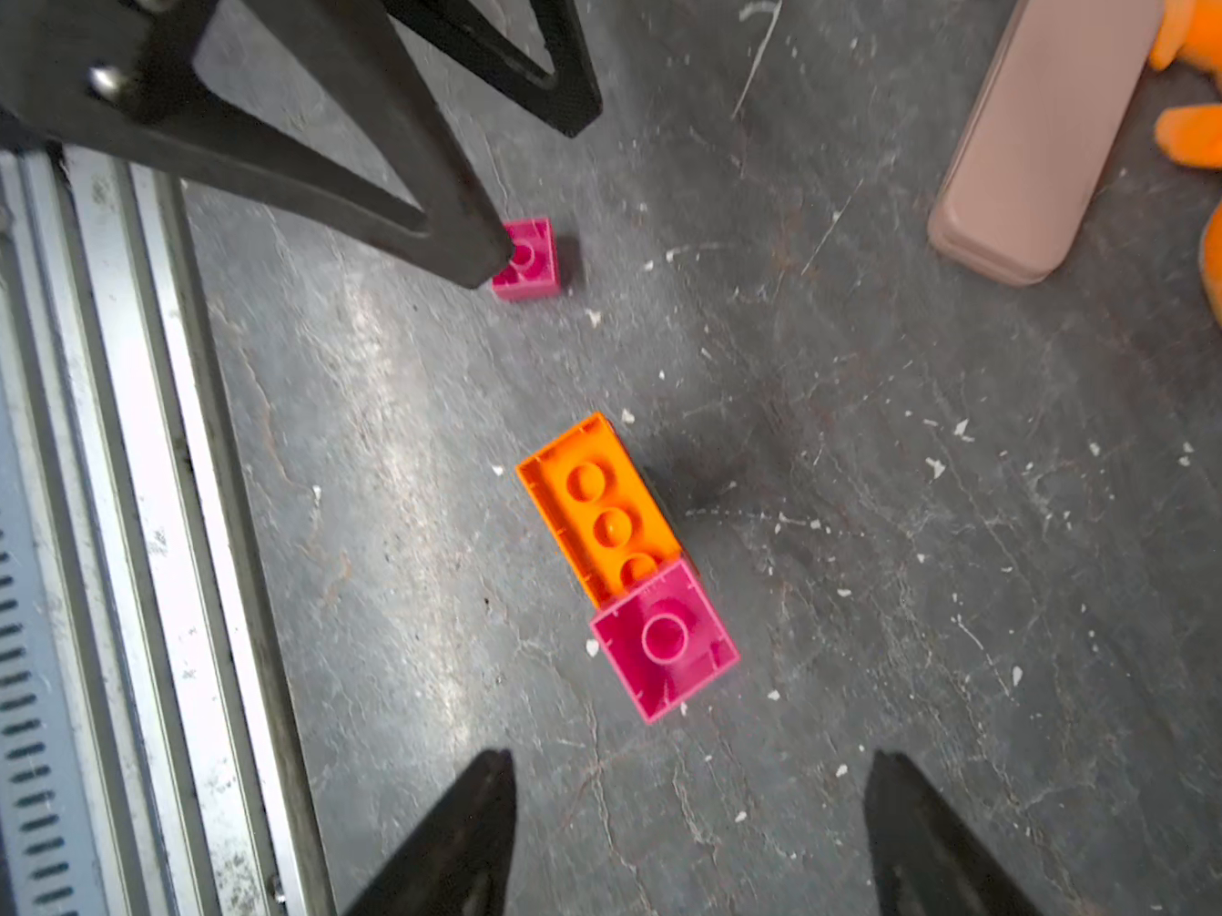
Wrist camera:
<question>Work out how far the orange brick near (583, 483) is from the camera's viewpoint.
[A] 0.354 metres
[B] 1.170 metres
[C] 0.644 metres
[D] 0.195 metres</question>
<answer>D</answer>
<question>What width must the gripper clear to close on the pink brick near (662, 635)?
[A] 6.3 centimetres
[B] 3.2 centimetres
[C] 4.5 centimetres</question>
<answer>B</answer>
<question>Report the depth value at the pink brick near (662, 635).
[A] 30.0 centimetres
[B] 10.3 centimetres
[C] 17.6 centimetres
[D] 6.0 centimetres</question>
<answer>C</answer>
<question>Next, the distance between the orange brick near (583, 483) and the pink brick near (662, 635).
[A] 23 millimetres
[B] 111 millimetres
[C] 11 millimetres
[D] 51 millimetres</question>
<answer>D</answer>
